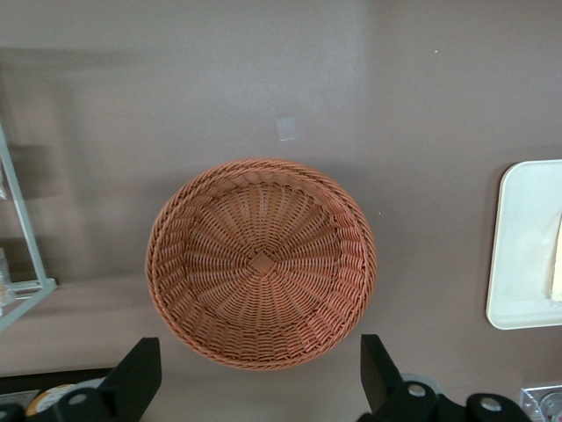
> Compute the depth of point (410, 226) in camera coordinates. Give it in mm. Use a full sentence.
The image puts point (410, 226) at a depth of 493 millimeters.
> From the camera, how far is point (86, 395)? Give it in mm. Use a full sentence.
Point (86, 395) lies at roughly 102 millimeters from the camera.
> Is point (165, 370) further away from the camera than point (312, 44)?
yes
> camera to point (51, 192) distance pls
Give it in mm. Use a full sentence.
From the viewpoint of this photo, point (51, 192) is 450 millimeters away.
